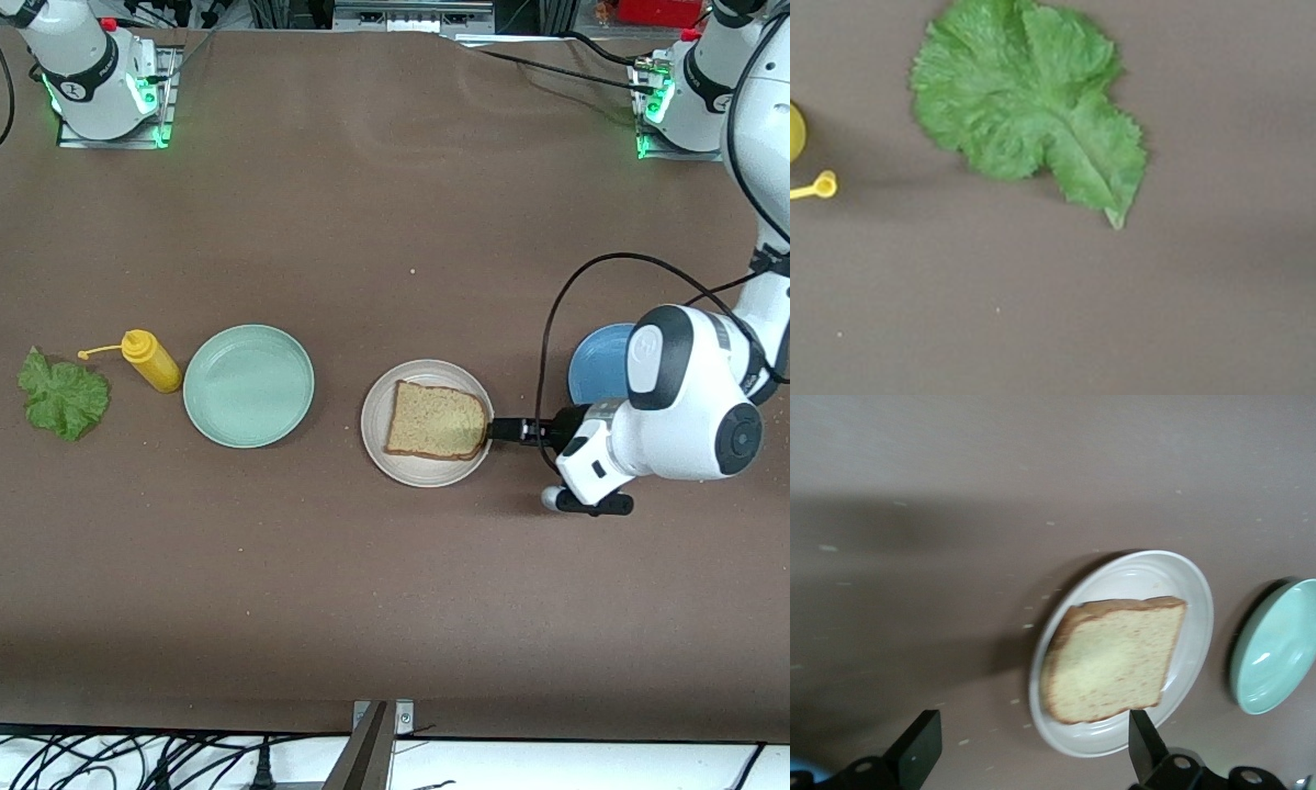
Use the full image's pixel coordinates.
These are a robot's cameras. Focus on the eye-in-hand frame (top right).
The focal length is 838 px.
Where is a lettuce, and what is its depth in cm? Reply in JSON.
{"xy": [1024, 98], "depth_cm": 49.7}
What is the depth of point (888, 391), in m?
0.563
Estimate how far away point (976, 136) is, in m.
0.502
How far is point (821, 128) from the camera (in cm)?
51.3
